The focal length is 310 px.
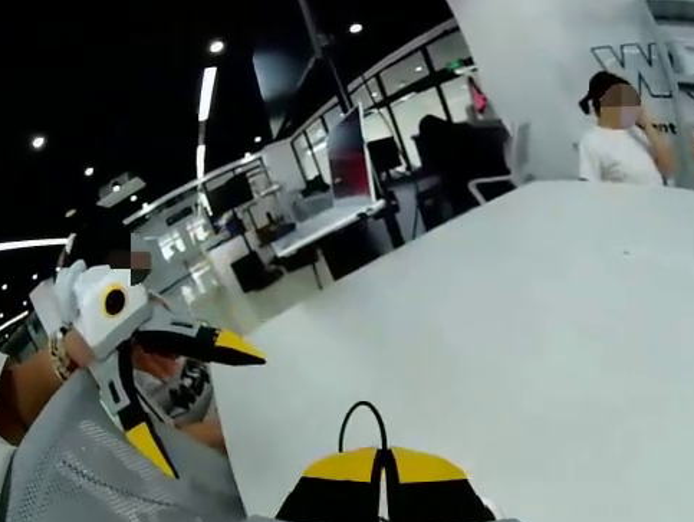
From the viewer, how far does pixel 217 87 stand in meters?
2.876

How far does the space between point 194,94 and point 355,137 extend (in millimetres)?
3252

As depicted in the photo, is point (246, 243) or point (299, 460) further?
point (246, 243)

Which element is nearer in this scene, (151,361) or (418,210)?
(151,361)

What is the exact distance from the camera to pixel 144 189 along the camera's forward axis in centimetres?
416.1

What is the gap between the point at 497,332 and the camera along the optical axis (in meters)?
0.300

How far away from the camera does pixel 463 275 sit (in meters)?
0.459

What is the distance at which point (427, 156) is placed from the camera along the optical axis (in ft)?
7.105

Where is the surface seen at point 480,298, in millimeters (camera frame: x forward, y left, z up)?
(378, -178, -48)

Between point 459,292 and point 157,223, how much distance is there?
5.160 meters

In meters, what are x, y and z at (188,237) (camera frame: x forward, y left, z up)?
(4.471, 2.566, 0.428)

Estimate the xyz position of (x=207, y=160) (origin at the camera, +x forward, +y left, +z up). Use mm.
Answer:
(4527, 2342, 1708)

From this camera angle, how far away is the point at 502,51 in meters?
1.732

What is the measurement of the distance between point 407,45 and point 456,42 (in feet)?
2.006

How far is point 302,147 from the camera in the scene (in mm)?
5054

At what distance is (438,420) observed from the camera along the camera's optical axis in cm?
22.3

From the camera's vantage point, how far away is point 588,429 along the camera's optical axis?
0.146 metres

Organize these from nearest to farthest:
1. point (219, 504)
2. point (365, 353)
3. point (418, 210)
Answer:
1. point (219, 504)
2. point (365, 353)
3. point (418, 210)

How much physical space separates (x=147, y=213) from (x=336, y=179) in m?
4.702

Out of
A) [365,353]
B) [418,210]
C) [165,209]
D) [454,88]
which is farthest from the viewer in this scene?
[165,209]

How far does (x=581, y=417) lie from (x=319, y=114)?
16.974ft

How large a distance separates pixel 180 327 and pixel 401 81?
3.963 m

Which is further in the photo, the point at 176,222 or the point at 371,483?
the point at 176,222
